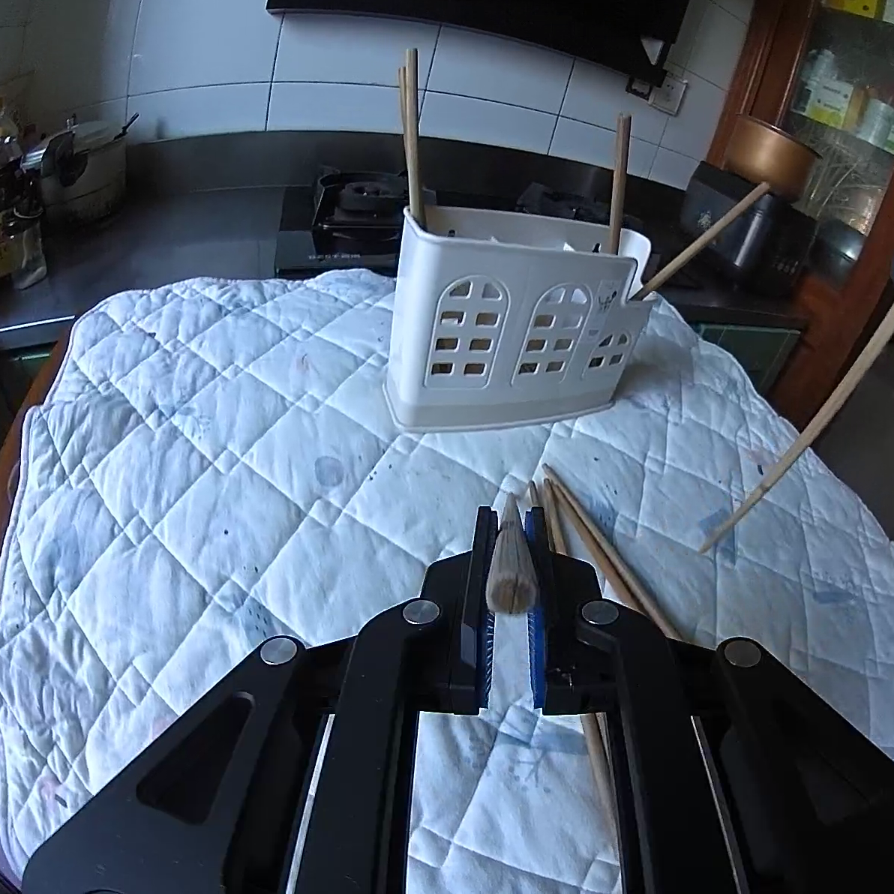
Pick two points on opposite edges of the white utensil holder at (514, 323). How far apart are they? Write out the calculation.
Physical size ≈ 15.6 cm
Opposite edges: (511, 424), (534, 215)
Apparent size = √((534 - 511)² + (424 - 215)²) = 210 px
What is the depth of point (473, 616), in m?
0.075
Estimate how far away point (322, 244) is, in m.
0.584
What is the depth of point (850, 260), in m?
0.905
